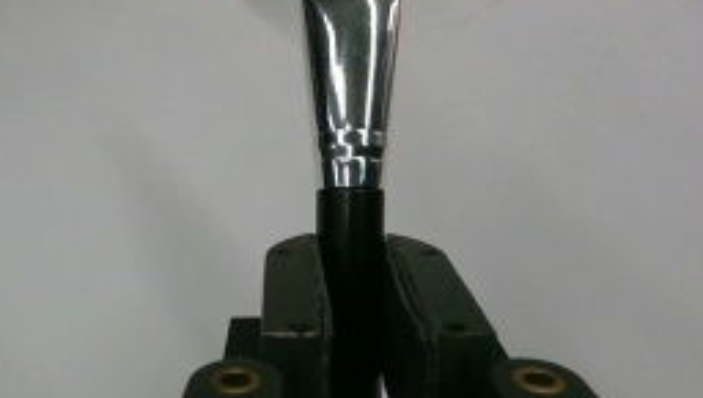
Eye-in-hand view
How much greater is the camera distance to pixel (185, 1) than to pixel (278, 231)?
Along the optical axis, pixel (185, 1) is offset behind pixel (278, 231) by 7.2 cm.
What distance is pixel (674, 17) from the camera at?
Measured from the camera, pixel (674, 17) is 32.0 cm away.
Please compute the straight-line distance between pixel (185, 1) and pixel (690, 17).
A straight line from pixel (185, 1) to pixel (690, 17) would be 24.9 cm long.
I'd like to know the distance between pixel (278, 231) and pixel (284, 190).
From pixel (278, 231) to pixel (284, 190) it is 1.8 cm.
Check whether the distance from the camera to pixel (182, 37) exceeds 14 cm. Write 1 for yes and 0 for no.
1
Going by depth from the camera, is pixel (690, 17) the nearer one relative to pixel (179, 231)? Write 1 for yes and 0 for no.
0
